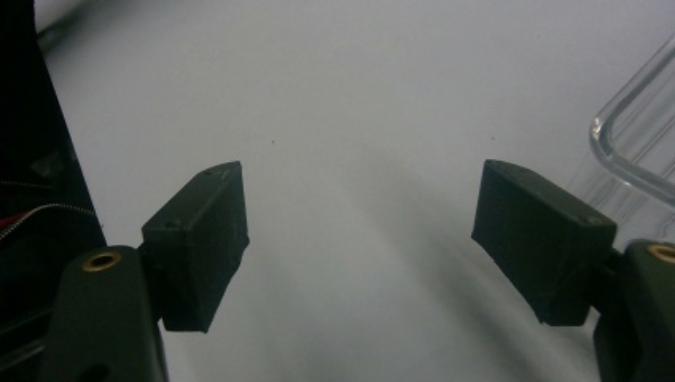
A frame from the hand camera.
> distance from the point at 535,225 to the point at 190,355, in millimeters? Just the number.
148
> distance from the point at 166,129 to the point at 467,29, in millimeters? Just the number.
191
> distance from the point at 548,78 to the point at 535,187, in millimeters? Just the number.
95
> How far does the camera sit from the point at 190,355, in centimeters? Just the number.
15.3
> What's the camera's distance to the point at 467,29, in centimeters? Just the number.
17.8
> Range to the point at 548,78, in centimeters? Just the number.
15.2
